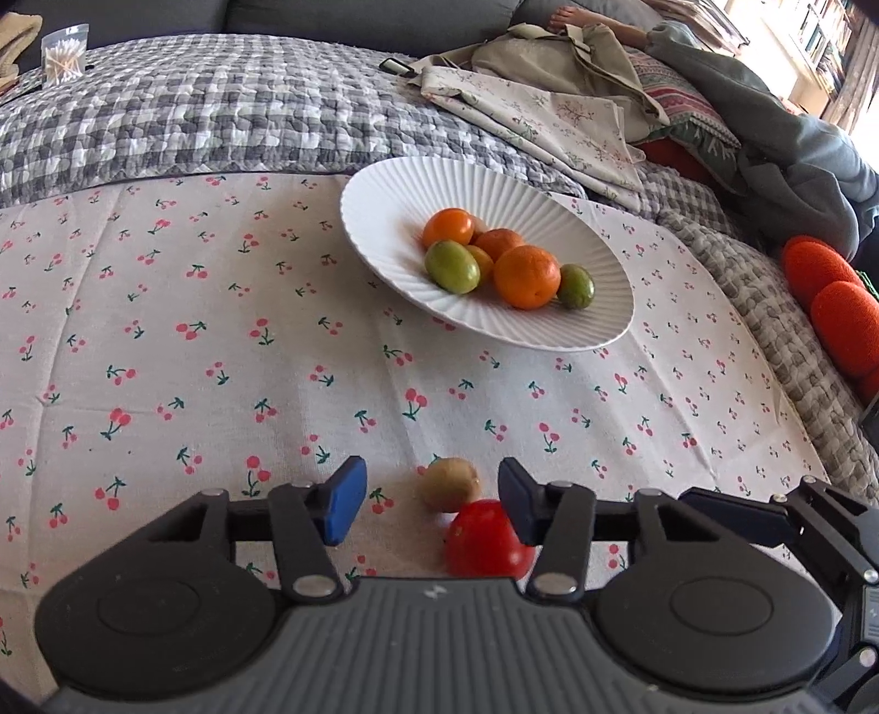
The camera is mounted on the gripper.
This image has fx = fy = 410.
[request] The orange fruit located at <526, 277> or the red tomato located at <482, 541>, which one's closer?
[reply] The red tomato.
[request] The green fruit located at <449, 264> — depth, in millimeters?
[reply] 231 mm.
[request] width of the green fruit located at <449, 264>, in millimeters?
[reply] 36 mm.
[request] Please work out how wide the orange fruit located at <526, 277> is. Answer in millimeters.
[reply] 42 mm.
